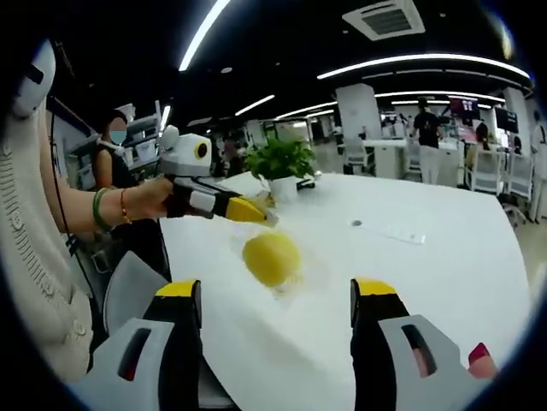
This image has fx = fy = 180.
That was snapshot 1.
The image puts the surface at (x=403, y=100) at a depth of 383 cm.
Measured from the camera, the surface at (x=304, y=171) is 87 cm away.
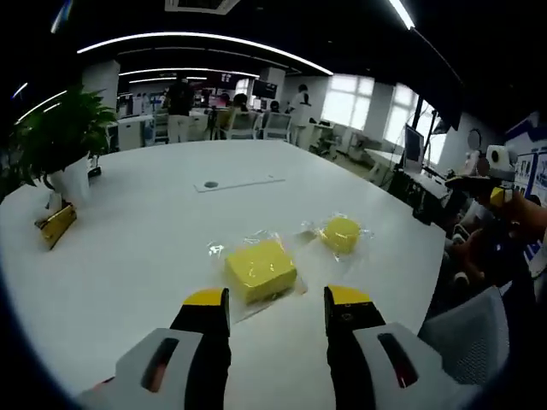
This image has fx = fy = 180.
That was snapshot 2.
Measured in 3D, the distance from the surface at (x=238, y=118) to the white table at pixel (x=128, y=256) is 250 cm.
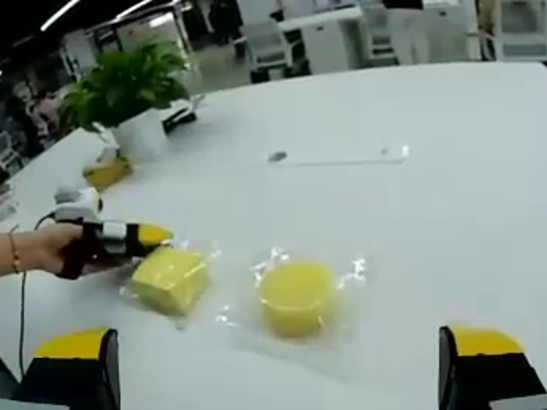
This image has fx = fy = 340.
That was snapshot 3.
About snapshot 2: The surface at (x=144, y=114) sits 353 cm from the camera.
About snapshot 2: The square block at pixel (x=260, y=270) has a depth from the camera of 23 cm.
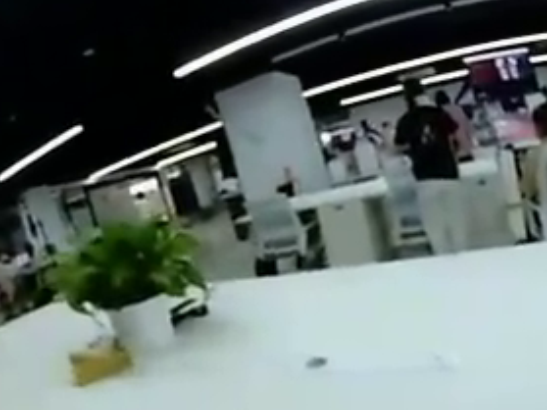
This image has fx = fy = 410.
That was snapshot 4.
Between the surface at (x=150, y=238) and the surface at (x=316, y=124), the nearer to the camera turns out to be the surface at (x=150, y=238).
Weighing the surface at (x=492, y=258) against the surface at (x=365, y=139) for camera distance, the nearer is the surface at (x=492, y=258).
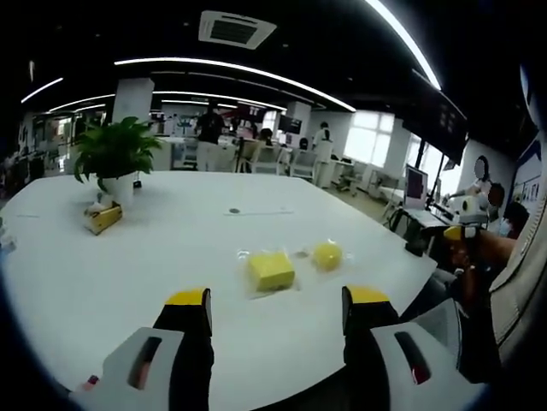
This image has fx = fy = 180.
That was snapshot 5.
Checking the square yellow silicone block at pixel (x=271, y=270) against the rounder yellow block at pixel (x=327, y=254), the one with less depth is the square yellow silicone block.
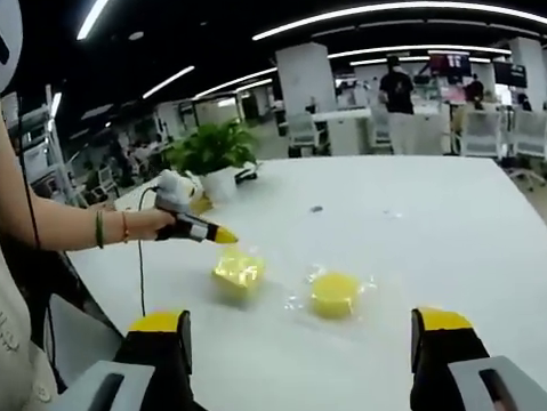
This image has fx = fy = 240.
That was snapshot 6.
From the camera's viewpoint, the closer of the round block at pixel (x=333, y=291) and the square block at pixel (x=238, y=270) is the round block.
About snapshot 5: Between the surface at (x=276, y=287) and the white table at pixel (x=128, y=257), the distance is 36 cm.
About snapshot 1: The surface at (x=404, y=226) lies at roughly 49 cm from the camera.
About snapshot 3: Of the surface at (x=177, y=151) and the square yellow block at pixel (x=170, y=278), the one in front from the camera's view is the square yellow block at pixel (x=170, y=278).
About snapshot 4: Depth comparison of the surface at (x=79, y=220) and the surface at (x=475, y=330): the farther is the surface at (x=79, y=220).
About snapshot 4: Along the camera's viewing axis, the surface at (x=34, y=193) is 499 cm out.
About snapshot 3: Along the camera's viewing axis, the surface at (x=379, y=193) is 47 cm out.
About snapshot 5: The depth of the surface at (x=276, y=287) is 36 cm.
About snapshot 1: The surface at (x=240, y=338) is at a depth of 27 cm.
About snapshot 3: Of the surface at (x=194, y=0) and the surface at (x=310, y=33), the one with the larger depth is the surface at (x=194, y=0).
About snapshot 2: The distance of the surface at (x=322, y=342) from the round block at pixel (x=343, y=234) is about 21 cm.
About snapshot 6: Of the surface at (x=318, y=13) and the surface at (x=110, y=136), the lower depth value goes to the surface at (x=318, y=13).
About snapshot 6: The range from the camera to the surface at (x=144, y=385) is 5 cm.
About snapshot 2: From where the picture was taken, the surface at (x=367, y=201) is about 59 cm away.
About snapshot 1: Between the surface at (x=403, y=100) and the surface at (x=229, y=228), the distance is 606 cm.
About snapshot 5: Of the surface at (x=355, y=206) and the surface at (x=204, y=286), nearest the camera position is the surface at (x=204, y=286).
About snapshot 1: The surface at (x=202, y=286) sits 44 cm from the camera.
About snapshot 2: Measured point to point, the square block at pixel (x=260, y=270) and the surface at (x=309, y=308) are 9 cm apart.
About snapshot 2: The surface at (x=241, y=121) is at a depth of 239 cm.
